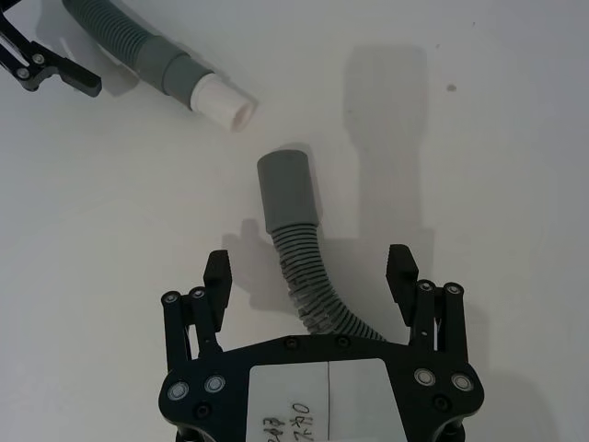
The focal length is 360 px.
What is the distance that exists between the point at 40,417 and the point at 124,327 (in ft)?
0.206

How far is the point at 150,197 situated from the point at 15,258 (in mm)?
86

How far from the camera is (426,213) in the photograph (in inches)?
7.18

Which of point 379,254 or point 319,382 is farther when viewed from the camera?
point 379,254

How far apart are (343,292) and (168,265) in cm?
9.3

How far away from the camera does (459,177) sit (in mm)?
183

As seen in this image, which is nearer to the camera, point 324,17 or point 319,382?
point 319,382

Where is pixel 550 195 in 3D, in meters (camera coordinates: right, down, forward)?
(0.126, -0.013, 0.177)

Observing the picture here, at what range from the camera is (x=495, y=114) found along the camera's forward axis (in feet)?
0.612

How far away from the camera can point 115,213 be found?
20.0 centimetres

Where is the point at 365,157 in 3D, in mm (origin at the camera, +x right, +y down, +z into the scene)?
(37, -33, 191)

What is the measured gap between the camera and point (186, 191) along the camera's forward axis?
197mm

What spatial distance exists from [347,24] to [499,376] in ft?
0.653

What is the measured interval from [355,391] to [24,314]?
0.193 m

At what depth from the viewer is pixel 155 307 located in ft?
0.625

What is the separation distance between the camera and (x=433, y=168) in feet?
0.607

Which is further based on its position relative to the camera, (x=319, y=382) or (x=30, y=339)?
(x=30, y=339)

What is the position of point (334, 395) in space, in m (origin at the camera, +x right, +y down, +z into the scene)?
(0.010, 0.048, 0.098)

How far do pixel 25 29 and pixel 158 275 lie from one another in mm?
181

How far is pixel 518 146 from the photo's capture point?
18.2cm

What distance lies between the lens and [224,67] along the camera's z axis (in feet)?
0.681
